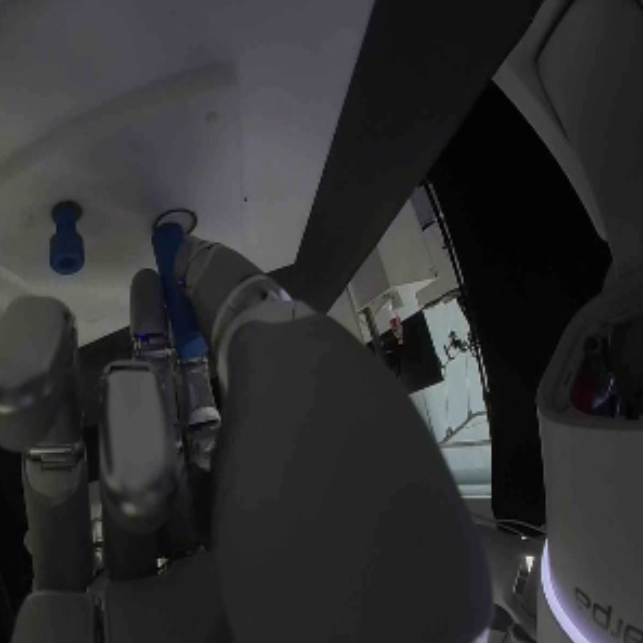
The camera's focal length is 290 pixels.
Q1. Compute the depth difference, point (x=167, y=241) minus point (x=105, y=111).
A1. Roughly 5.4 centimetres.

Q2. Camera-to-point (x=462, y=466) range?
A2. Roughly 362.3 centimetres.

Q3. Give me the depth of point (x=388, y=128).
A3. Roughly 14.8 centimetres.

Q4. Let me check the distance from point (x=462, y=466) to point (x=403, y=156).
A4. Roughly 424.5 centimetres.

Q5. Could you estimate how far point (x=22, y=152) is from the camera?
A5. Roughly 5.3 centimetres.

Q6. distance from camera to point (x=247, y=165)?
A6. Roughly 12.4 centimetres.

Q7. Report the depth value at point (x=403, y=156).
A7. Roughly 18.0 centimetres.

Q8. What distance is there between point (x=105, y=111) and point (x=247, y=165)?
A8. Roughly 6.7 centimetres.

